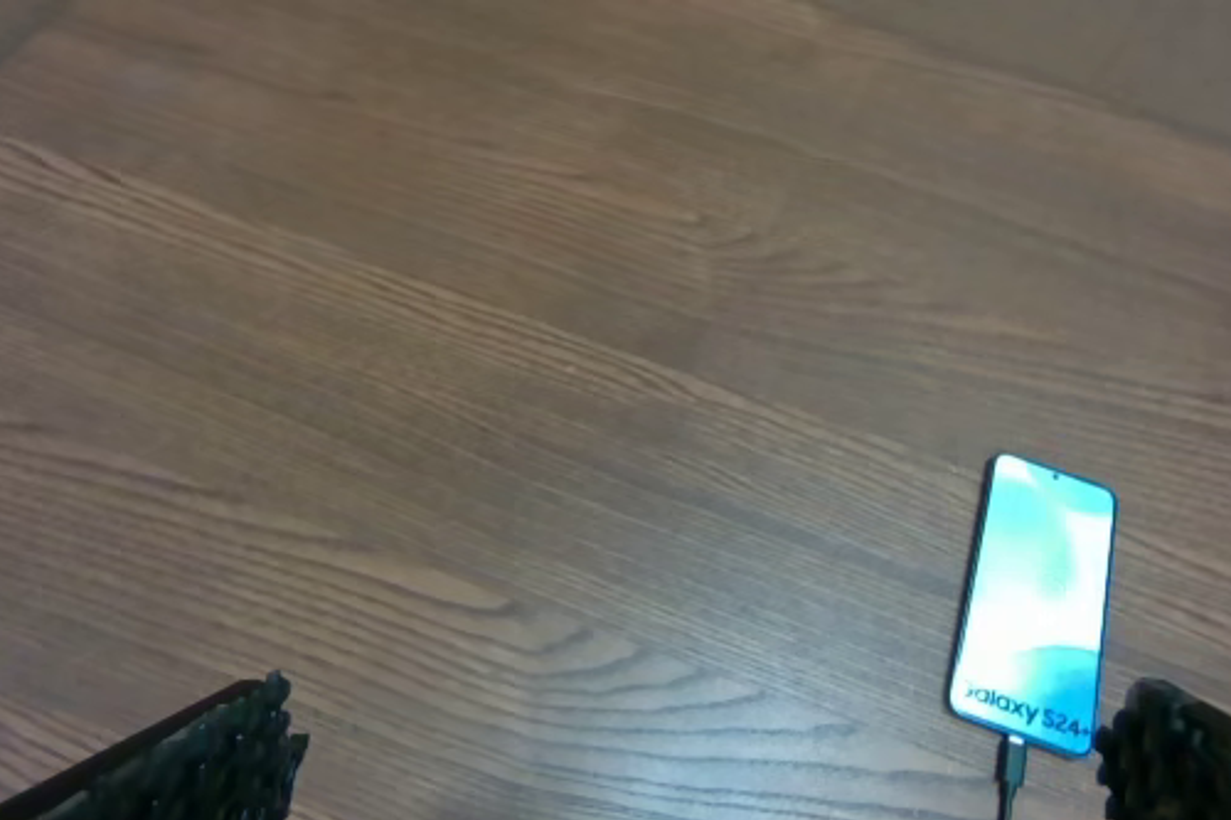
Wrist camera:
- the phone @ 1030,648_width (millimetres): 77
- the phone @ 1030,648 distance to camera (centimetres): 42.2
